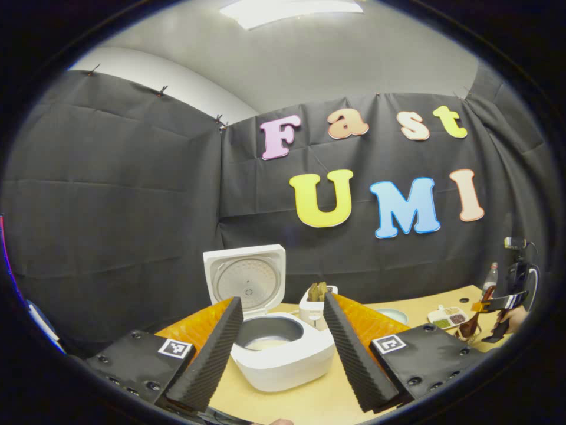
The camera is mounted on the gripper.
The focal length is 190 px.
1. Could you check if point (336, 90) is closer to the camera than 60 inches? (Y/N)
N
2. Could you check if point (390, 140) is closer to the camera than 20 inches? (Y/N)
N
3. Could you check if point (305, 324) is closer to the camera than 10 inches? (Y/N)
N
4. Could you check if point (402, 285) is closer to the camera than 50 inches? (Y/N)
Y
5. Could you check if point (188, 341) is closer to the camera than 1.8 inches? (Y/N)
N
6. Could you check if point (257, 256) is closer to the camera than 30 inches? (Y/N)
Y
